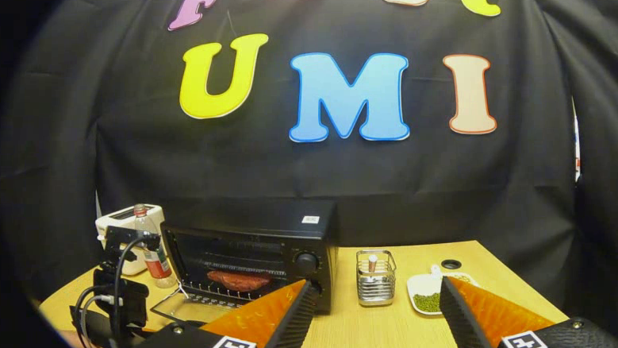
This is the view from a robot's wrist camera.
Which is the more faraway one, the point at x=165, y=173 or the point at x=440, y=29?

point at x=165, y=173

Which is the more faraway one, the meat at pixel x=238, y=280 or the point at x=265, y=141?

point at x=265, y=141

Which is the more faraway one, the point at x=282, y=185 or the point at x=243, y=323?

point at x=282, y=185

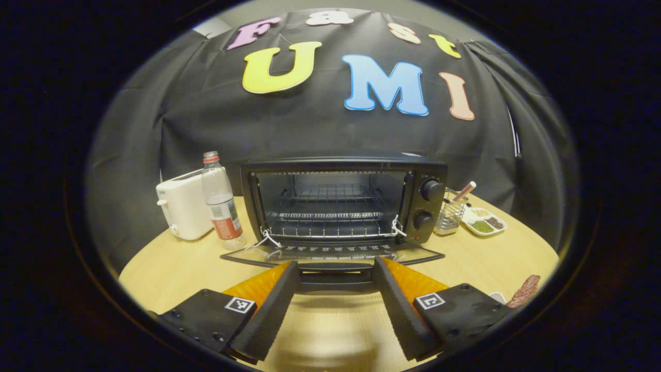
Which is the more faraway one, the point at x=422, y=169 or the point at x=391, y=98?

point at x=391, y=98

Which is the more faraway one, the point at x=431, y=98 or the point at x=338, y=238?

point at x=431, y=98

Which is the more faraway one, the point at x=223, y=96 or the point at x=226, y=217?

point at x=223, y=96

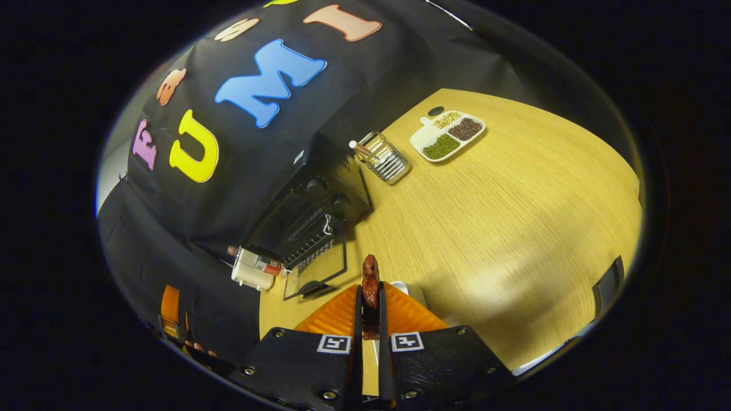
Which is the more faraway one, the meat at pixel x=370, y=281 or the oven at pixel x=311, y=214?

oven

Which is the more faraway one, the white toaster at pixel x=251, y=275 or the wooden table at pixel x=514, y=228?

white toaster

Which is the more faraway one, the point at x=446, y=170 or the point at x=401, y=161?

point at x=401, y=161

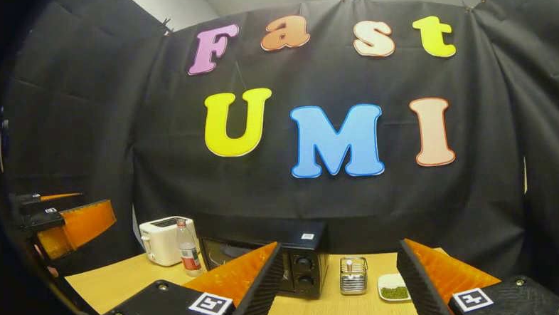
Which is the more faraway one, the white toaster at pixel x=163, y=239 or the oven at pixel x=298, y=263?

white toaster

Which is the more faraway one, the metal caddy at pixel x=353, y=274 or the point at x=274, y=206?

point at x=274, y=206

Which is the more faraway one, the point at x=415, y=12 or the point at x=497, y=53?

point at x=415, y=12

